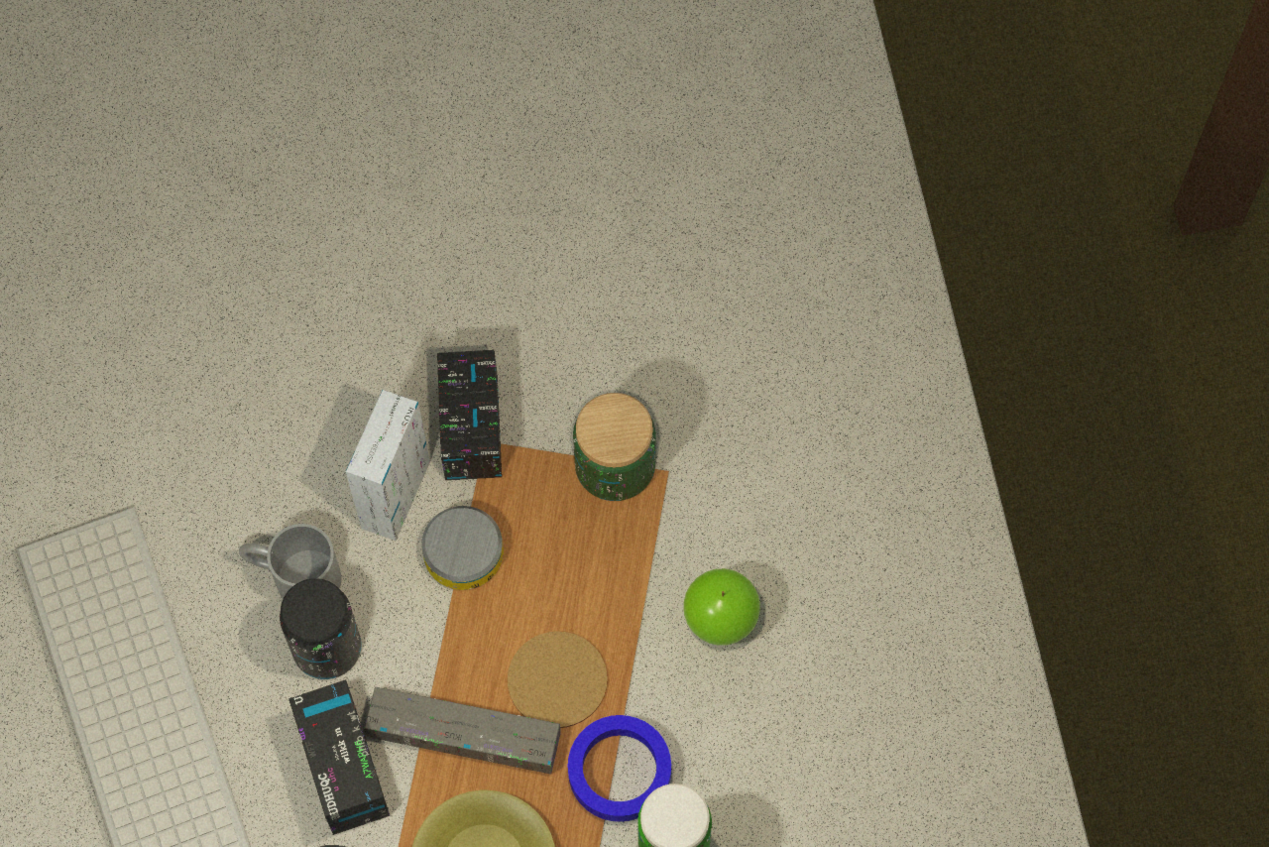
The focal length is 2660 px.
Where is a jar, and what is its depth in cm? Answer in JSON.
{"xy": [320, 629], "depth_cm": 266.2}
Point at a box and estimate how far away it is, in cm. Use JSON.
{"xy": [389, 464], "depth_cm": 268.5}
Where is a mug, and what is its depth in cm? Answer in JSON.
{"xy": [295, 556], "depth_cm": 282.1}
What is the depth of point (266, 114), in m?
3.03
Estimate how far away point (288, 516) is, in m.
2.84
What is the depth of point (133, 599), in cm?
279.0
